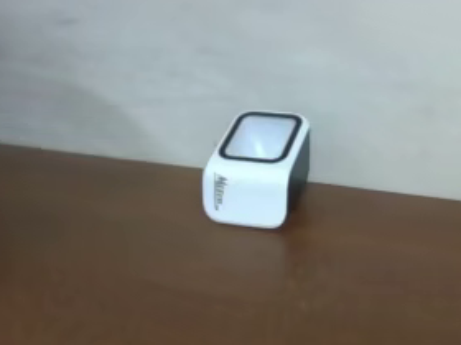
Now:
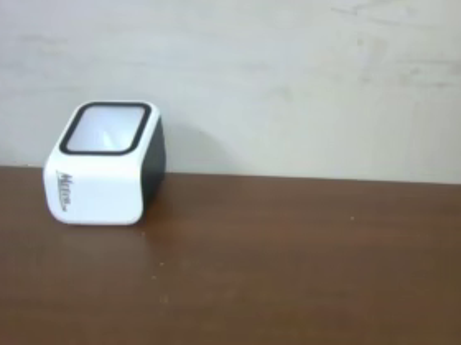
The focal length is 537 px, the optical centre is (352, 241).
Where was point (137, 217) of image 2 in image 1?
[280, 222]
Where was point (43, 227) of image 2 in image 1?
[196, 224]
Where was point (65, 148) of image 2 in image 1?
[223, 153]
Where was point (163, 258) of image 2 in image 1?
[301, 264]
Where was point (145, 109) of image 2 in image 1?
[297, 121]
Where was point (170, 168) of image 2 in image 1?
[311, 178]
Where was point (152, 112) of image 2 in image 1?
[302, 124]
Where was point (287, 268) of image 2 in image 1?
[419, 287]
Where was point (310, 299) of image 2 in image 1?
[441, 322]
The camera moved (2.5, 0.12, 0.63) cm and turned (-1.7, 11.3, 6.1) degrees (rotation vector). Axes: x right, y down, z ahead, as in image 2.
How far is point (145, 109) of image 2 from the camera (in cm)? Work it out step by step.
In image 1: (297, 121)
Lens distortion: small
Without the rotation = (297, 121) rotated by (1.7, -11.3, -6.1) degrees = (171, 111)
Shift in x = 171 - 145 = 26 px
Pixels from centre = 171 - 352 = -181 px
Depth = (focal length × move right - pixels from centre × move ahead) / shift = (537 × 2.5 - (-181) × 0.63) / 26 = (1342.5 - (-114.03)) / 26 = 1456.53 / 26 = 56.0 cm
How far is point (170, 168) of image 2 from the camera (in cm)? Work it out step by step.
In image 1: (311, 178)
Lens distortion: small
Without the rotation = (311, 178) rotated by (1.7, -11.3, -6.1) degrees = (193, 170)
Shift in x = 193 - 170 = 23 px
Pixels from centre = 193 - 352 = -159 px
Depth = (focal length × move right - pixels from centre × move ahead) / shift = (537 × 2.5 - (-159) × 0.63) / 23 = (1342.5 - (-100.17)) / 23 = 1442.67 / 23 = 62.7 cm
